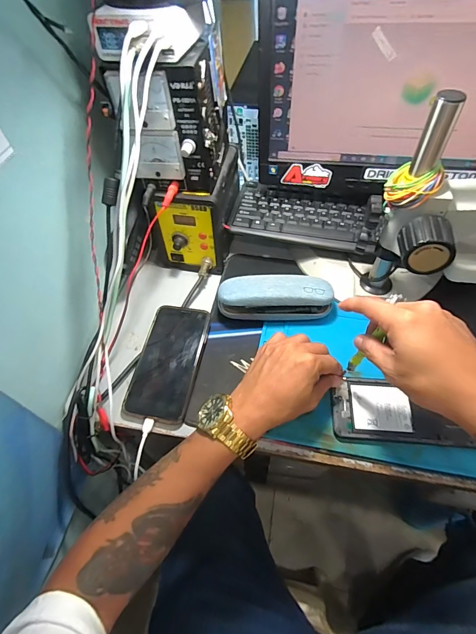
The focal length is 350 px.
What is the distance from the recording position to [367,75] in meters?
0.410

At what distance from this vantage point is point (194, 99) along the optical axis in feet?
1.215

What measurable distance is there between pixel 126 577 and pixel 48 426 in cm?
18.2

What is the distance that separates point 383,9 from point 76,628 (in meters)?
0.650

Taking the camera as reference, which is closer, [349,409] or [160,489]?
[160,489]

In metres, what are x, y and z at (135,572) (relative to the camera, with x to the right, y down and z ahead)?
(-0.096, 0.239, 0.325)

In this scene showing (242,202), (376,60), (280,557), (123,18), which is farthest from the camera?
(280,557)

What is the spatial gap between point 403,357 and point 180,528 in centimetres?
26.7

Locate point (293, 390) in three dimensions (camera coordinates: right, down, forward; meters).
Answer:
(0.057, 0.076, 0.359)

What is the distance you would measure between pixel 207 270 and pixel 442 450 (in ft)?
1.255

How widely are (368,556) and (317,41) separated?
1104mm

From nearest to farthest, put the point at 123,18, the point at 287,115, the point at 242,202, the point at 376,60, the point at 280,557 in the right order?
the point at 123,18, the point at 376,60, the point at 287,115, the point at 242,202, the point at 280,557

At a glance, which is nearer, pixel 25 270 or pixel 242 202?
pixel 25 270

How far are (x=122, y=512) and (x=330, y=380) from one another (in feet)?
0.843

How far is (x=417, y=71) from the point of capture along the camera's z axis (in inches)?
15.59

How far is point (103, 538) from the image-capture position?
0.323m

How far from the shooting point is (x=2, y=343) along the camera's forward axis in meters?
0.334

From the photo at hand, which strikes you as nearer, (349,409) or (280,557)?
(349,409)

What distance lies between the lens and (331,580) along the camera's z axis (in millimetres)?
895

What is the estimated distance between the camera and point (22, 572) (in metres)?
0.393

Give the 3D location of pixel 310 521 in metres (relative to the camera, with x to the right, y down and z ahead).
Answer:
(0.199, 0.564, 0.957)

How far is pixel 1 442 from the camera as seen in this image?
1.121ft

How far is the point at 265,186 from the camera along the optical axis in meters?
0.584
